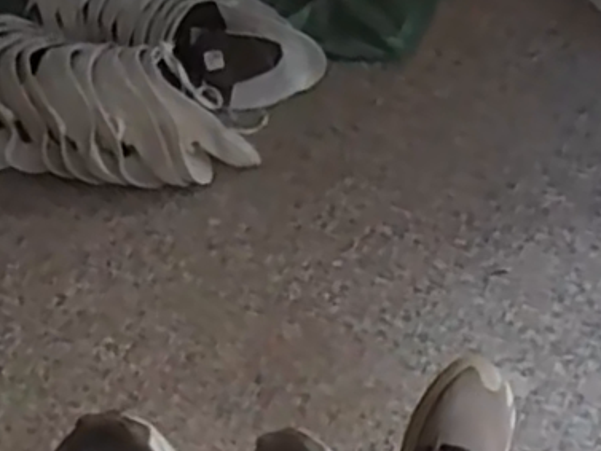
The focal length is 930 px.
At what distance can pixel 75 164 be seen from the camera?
125.6cm

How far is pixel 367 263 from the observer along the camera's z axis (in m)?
1.128

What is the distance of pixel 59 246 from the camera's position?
1.193 meters

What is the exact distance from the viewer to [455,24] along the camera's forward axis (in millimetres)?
1477

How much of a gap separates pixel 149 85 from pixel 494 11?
0.605 meters

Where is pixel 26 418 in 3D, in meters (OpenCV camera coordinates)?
(-0.296, 0.208, 1.013)

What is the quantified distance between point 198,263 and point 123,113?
22.7 cm

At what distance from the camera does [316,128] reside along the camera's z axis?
1.320 meters

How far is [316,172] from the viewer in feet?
4.119

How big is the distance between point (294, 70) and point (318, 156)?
0.154 m

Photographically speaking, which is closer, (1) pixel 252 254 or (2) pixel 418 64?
(1) pixel 252 254

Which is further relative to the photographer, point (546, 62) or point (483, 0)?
point (483, 0)

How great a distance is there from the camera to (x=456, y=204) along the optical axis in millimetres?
1182

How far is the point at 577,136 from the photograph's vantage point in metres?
1.258

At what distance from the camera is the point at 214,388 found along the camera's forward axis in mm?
1021

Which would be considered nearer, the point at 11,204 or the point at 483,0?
the point at 11,204

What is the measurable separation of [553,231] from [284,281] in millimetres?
337

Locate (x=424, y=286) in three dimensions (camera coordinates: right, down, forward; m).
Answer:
(0.146, 0.071, 1.091)

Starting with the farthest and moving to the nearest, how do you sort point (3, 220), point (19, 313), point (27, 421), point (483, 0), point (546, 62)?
point (483, 0)
point (546, 62)
point (3, 220)
point (19, 313)
point (27, 421)

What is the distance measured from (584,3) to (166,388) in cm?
93.2

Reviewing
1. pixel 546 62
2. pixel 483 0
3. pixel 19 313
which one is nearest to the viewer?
pixel 19 313

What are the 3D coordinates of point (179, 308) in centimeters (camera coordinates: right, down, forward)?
(-14.3, 9.8, 110.4)

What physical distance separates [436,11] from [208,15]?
386 mm
